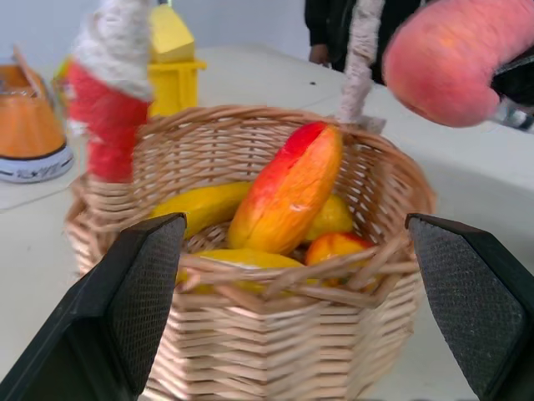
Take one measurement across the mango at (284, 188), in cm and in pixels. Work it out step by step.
Actual size: about 4.6 cm
Endpoints: (260, 173), (320, 211)
Size in pixels = sqrt((320 - 260)^2 + (211 - 173)^2) = 71 px
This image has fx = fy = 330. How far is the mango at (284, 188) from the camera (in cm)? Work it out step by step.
Depth = focal length * actual size / size in pixels = 330 * 4.6 / 71 = 21.4 cm
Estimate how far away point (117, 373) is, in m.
0.062
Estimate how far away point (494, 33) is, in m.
0.137
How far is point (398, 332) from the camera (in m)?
0.162
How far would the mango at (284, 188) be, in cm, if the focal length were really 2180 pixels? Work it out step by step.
Depth = focal length * actual size / size in pixels = 2180 * 4.6 / 71 = 141.2 cm
